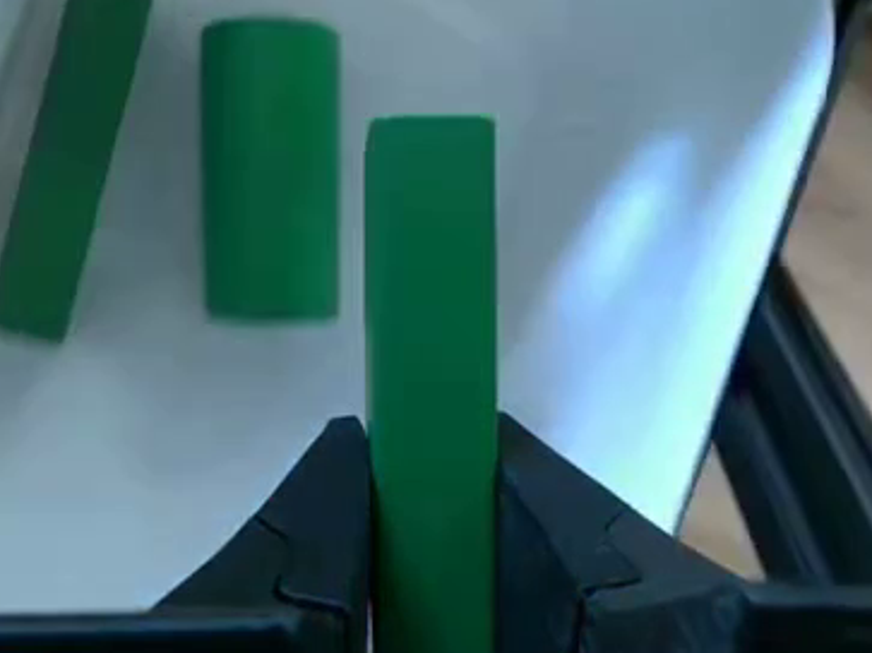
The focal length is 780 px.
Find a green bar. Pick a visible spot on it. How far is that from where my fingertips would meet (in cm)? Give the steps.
Where the fingertips would meet: at (417, 451), depth ~ 10.9 cm
Green bar: at (428, 339), depth ~ 8.1 cm
Ahead = object depth - fingertip depth = 8.1 - 10.9 = -2.8 cm
Right of the fingertips ~ -0.2 cm
Down from the fingertips ~ -1.6 cm
Straight-line distance = sqrt(ahead**2 + right**2 + down**2) = sqrt((-2.8)**2 + (-0.2)**2 + (-1.6)**2) = 3.2 cm
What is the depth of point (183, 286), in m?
0.182
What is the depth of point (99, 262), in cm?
17.4
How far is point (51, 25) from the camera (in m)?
0.164
